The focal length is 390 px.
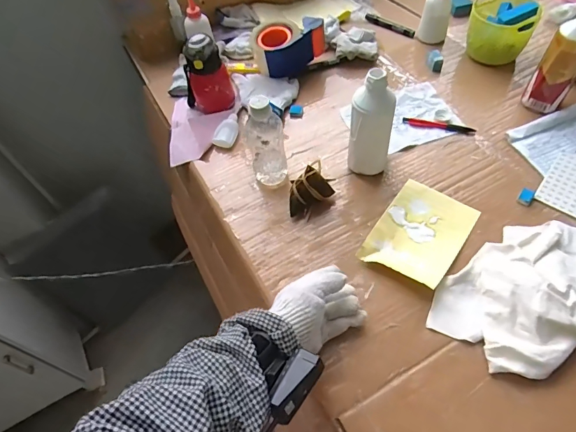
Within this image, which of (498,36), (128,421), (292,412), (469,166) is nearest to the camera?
(128,421)

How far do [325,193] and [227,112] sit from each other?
0.303m

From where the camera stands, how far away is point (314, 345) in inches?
18.90

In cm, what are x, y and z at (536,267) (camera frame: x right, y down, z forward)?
(34.0, 7.0, 53.1)

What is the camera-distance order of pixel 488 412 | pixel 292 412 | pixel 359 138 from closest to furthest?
1. pixel 292 412
2. pixel 488 412
3. pixel 359 138

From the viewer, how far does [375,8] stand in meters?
0.979

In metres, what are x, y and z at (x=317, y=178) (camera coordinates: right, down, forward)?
(0.045, -0.058, 0.608)

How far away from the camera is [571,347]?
0.473m

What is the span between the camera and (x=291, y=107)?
0.788 meters

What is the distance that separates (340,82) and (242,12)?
13.05 inches

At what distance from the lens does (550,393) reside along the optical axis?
0.466m

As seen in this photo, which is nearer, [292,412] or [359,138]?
[292,412]

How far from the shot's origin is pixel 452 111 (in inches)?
29.32

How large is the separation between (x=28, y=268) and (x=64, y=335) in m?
0.239

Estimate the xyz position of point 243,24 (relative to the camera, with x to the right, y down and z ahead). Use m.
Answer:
(-0.109, -0.472, 0.972)

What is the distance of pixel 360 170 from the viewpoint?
674mm

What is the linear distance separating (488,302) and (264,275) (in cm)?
31.4

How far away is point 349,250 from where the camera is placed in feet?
1.977

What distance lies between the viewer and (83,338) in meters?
1.424

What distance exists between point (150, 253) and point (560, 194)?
5.506ft

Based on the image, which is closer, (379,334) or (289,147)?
(379,334)

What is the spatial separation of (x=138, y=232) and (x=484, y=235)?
1548 mm

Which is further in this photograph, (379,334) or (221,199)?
(221,199)
